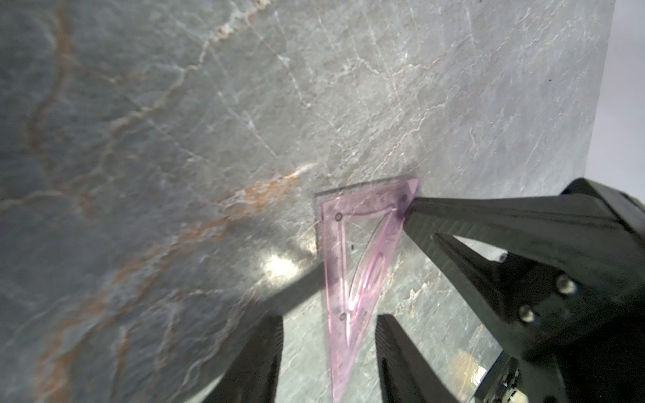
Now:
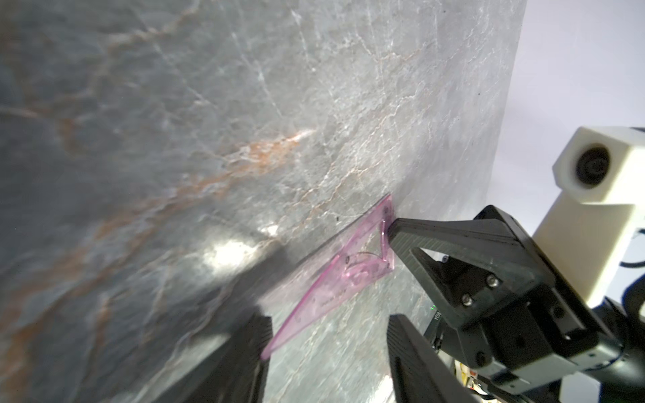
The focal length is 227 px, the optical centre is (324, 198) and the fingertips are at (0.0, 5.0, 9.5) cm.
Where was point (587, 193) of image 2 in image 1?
out of view
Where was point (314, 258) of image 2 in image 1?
[326, 290]
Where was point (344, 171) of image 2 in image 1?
[358, 198]
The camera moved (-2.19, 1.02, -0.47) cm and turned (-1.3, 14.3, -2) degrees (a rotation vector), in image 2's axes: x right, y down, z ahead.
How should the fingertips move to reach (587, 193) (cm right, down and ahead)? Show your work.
Same point in image 1: out of view, so can't triangulate
Estimated depth: about 10.8 cm
Right of the camera = (x - centre x) * depth / focal length = (587 - 324) * 10.8 / 227 = 12.5 cm
Down from the camera = (y - centre y) * depth / focal length = (193 - 198) * 10.8 / 227 = -0.2 cm
Offset = (right, down, depth) - fingertips = (12.5, -0.2, 10.8) - (0.0, 5.0, 9.5) = (12.5, -5.2, 1.3) cm
If I closed now, would that point be between the fingertips? no
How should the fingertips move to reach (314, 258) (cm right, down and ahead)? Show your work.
Same point in image 1: (326, 290)
Lens distortion: small
Without the rotation = (326, 290) rotated by (1.3, -14.3, 2) degrees = (265, 286)
Shift in x = 265 - 314 = -49 px
Pixels from centre = 265 - 324 = -59 px
Depth = (focal length * move right - pixels from centre * move ahead) / shift = (227 * (-2.19) - (-59) * (-0.47)) / (-49) = (-497.13 - 27.73) / (-49) = -524.86 / (-49) = 10.7 cm
Right of the camera: about -0.4 cm
Down from the camera: about 2.6 cm
Offset = (right, down, depth) - fingertips = (-0.4, 2.6, 10.7) - (0.0, 5.0, 9.5) = (-0.4, -2.4, 1.2) cm
If I closed now, would that point be between the fingertips? no
